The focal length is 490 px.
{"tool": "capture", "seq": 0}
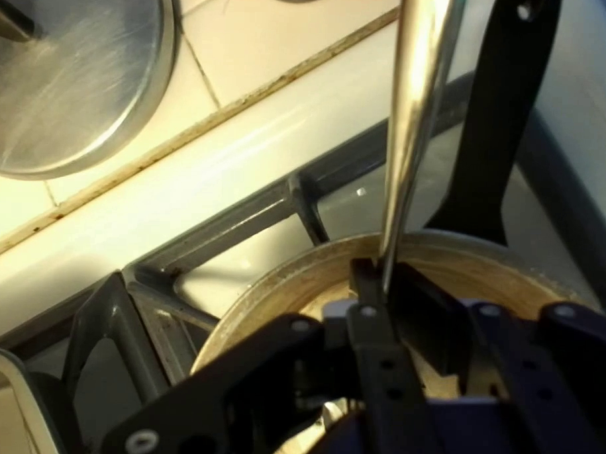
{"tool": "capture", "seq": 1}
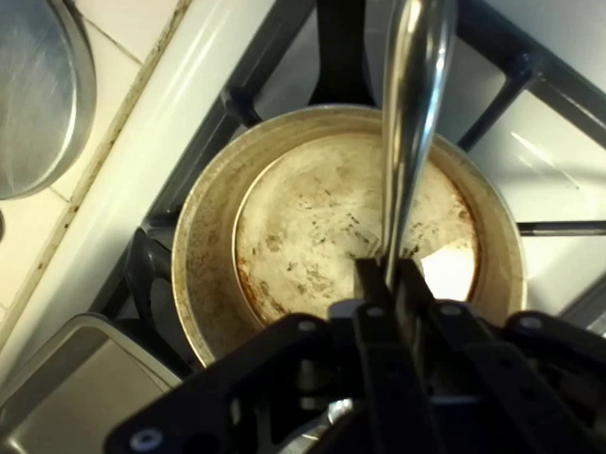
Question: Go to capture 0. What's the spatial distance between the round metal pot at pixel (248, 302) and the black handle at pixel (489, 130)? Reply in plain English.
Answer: They're about 10.3 centimeters apart.

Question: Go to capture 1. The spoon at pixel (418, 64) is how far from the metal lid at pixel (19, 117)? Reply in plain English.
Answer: My estimate is 27.4 centimeters.

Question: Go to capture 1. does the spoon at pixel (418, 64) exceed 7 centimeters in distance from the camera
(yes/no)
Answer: yes

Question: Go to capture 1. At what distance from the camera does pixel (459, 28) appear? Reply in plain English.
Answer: Roughly 26.1 centimeters from the viewpoint.

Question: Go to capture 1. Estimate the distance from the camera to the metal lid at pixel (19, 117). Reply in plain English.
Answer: Around 31.0 centimeters.

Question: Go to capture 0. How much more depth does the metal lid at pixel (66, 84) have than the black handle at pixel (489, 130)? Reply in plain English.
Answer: Close to 9.4 centimeters.

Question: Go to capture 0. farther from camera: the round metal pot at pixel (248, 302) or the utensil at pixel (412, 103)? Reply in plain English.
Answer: The more distant is the round metal pot.

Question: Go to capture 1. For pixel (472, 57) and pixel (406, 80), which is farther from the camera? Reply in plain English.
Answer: I'd go with pixel (472, 57).

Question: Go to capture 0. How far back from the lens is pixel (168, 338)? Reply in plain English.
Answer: That's 26.3 centimeters.

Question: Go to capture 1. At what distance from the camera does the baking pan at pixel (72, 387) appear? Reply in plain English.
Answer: The depth is 36.1 centimeters.

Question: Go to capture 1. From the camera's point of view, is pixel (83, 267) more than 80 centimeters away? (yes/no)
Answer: no

